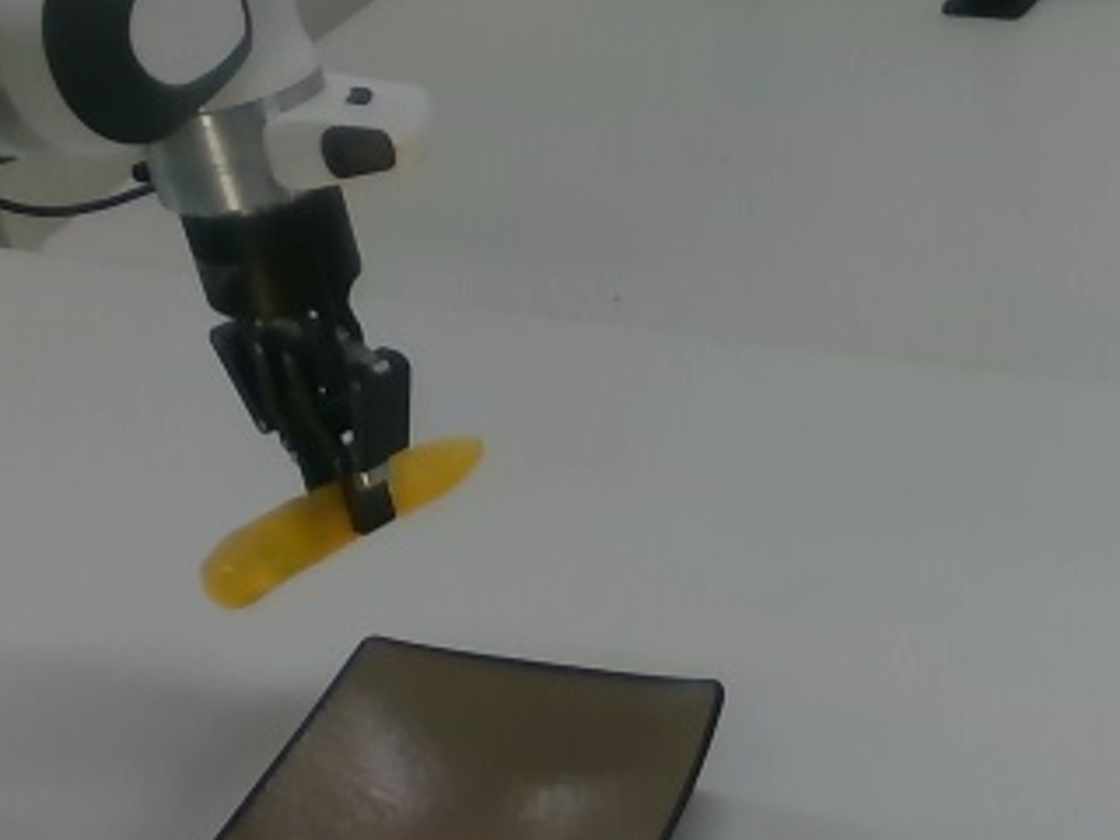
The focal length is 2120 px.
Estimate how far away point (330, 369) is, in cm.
100.0
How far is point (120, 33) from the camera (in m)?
0.831
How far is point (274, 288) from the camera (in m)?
0.975
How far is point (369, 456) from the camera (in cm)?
100.9
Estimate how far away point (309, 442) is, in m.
1.065
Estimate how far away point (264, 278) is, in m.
0.972
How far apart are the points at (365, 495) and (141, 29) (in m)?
0.281
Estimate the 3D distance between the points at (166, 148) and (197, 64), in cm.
8.7
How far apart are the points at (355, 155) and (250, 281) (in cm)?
7.9
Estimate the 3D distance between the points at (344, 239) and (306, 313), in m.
0.039
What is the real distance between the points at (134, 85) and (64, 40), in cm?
3.2
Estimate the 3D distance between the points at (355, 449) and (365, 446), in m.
0.011
